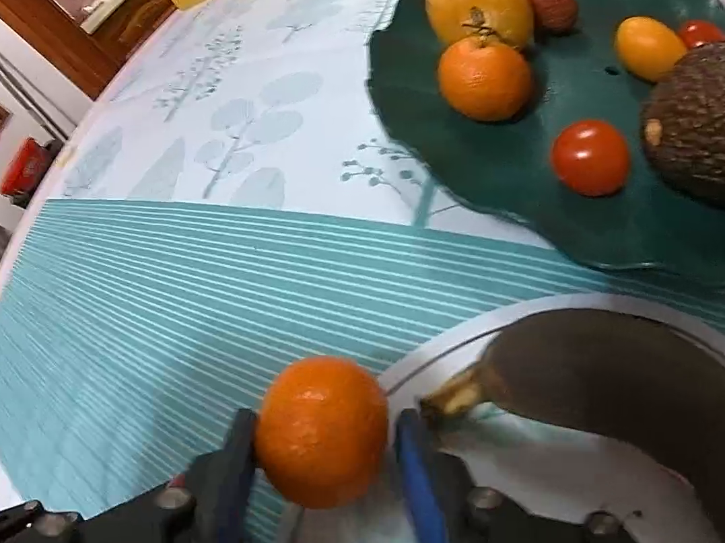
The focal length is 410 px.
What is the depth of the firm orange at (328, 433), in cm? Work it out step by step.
Physical size ~ 3.5 cm
Edges: (258, 421), (386, 443)
Size in the image = sqrt((386 - 258)**2 + (443 - 421)**2) = 130 px
Distance from the camera = focal length * physical size / size in the image = 410 * 3.5 / 130 = 11.0 cm
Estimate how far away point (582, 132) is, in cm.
11.2
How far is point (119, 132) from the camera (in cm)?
32.9
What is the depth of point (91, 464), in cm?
18.7
